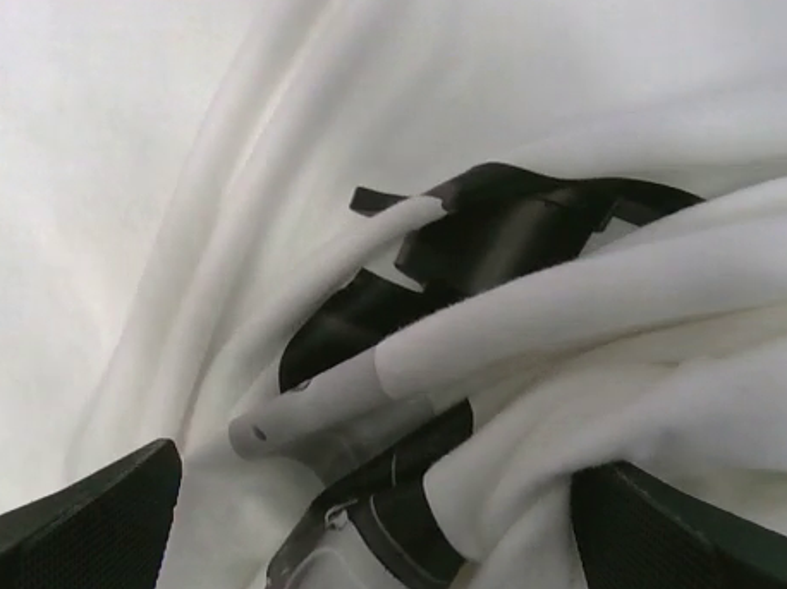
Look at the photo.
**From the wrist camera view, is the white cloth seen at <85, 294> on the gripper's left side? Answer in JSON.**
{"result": true}

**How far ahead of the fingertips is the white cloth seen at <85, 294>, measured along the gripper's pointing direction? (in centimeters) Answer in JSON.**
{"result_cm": 6.3}

